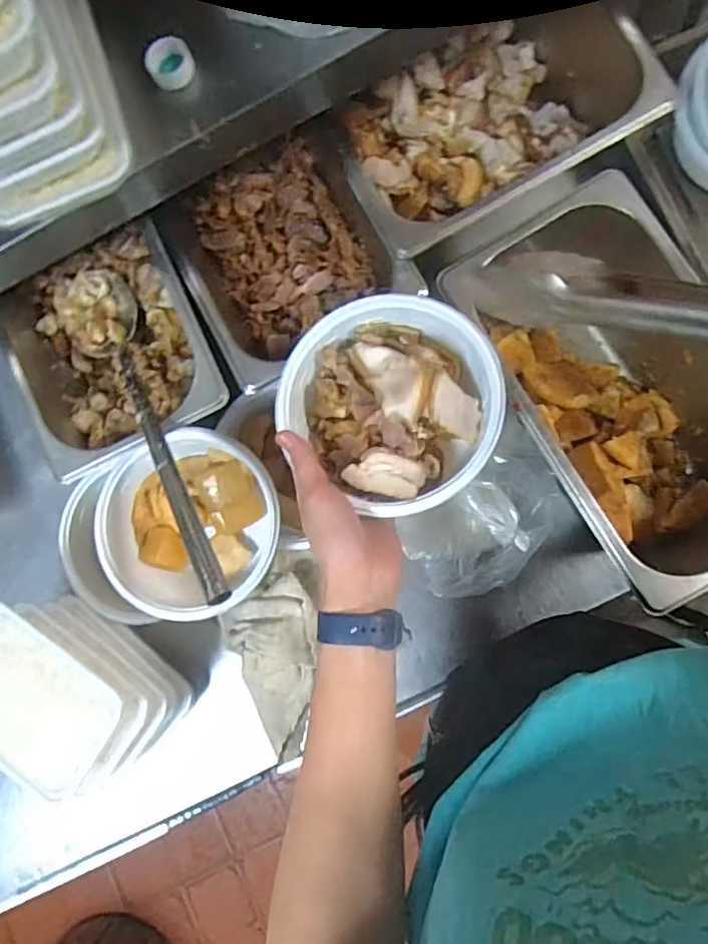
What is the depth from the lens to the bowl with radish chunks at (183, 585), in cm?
56.3
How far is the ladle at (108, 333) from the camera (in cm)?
51.6
